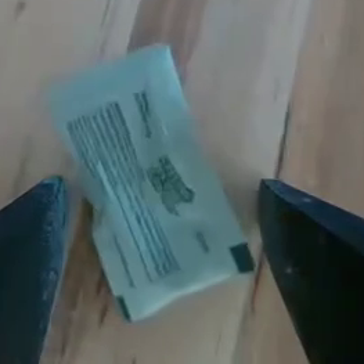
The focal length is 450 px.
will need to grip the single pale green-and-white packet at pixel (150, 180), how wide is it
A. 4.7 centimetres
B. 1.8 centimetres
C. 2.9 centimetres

C

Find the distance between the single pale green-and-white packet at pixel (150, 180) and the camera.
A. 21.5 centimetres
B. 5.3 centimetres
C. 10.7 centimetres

C

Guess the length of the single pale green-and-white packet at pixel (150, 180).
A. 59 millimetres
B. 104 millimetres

A

